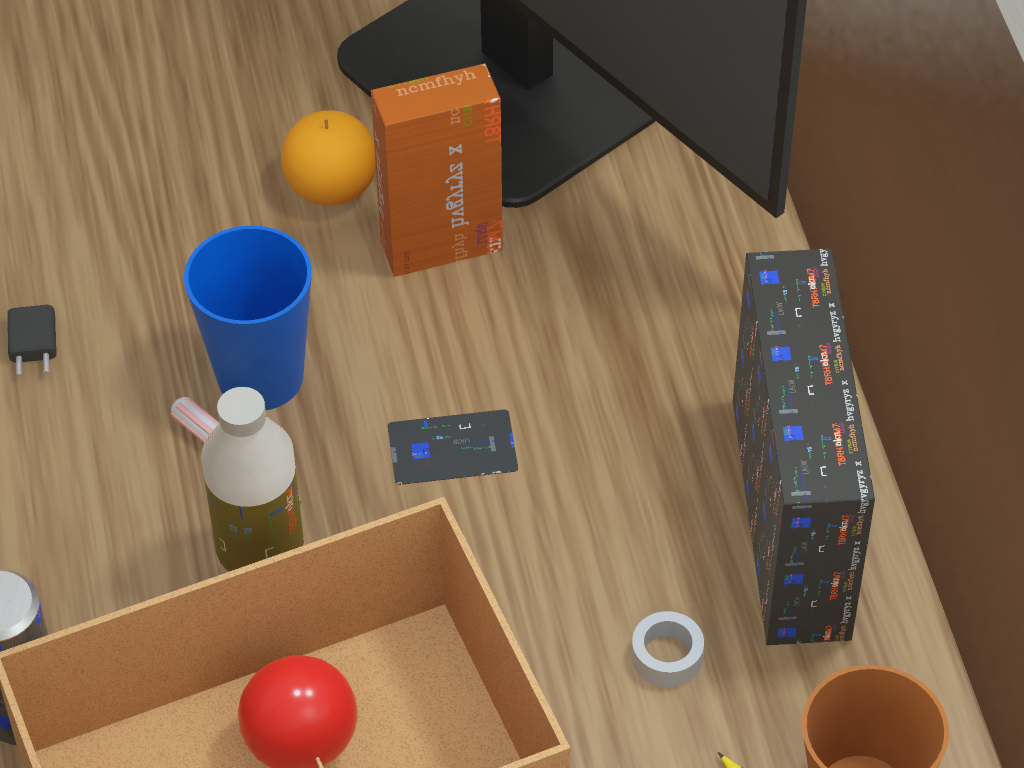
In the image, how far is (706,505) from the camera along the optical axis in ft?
6.453

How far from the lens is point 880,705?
5.926 feet

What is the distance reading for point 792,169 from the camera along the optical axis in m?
2.714

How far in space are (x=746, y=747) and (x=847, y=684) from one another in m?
0.096

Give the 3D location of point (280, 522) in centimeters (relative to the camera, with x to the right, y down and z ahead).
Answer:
(-15.1, 9.1, 187.2)

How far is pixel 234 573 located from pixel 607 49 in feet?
1.633

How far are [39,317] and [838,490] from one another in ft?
2.028

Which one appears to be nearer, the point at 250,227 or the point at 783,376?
the point at 783,376

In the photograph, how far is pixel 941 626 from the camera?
1906mm

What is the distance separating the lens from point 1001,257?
2.118 metres

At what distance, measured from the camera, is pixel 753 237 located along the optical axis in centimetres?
211.3

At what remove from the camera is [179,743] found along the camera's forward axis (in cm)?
185.2

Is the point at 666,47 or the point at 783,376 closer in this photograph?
the point at 783,376

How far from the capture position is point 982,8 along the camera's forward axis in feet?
6.754

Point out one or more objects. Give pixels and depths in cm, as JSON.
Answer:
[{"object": "bottle", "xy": [250, 483], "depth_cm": 183.0}]

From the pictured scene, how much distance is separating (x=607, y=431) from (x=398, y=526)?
237 mm

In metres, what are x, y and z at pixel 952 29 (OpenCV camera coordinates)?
(0.329, -0.265, 2.138)

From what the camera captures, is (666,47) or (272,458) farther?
(666,47)
